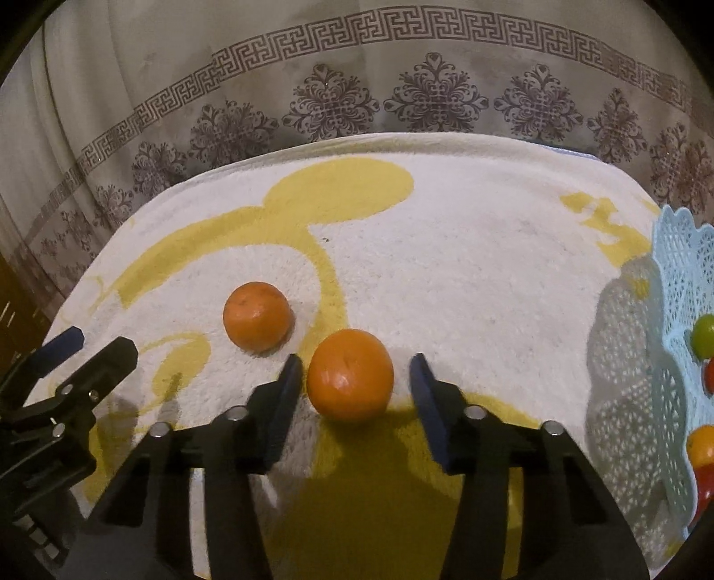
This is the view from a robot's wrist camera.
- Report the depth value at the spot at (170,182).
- about 43.8 cm
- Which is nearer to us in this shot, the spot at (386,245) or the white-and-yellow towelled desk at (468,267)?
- the white-and-yellow towelled desk at (468,267)
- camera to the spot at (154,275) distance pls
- about 21.3 cm
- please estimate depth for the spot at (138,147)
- about 35.6 cm
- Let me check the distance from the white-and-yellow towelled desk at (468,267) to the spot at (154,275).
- about 26.6 cm
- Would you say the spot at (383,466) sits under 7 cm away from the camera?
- no
